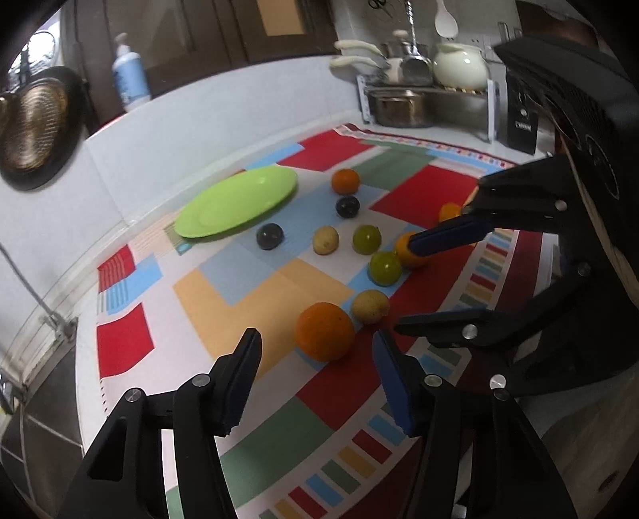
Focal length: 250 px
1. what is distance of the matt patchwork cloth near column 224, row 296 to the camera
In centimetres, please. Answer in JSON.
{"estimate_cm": 23.5}
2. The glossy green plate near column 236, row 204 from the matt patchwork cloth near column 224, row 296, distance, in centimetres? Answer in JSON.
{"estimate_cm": 20.6}
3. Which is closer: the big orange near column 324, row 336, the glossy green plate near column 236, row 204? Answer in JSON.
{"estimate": "big orange"}
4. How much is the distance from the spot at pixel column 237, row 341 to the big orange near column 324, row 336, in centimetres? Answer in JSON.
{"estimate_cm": 8.8}
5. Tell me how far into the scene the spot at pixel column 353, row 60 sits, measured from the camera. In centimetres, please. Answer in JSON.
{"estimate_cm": 48.2}
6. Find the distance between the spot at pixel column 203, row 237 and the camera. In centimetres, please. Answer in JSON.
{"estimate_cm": 33.3}
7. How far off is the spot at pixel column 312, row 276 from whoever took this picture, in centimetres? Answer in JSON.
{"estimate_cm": 22.9}
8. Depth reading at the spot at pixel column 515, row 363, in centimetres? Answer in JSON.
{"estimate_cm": 6.8}
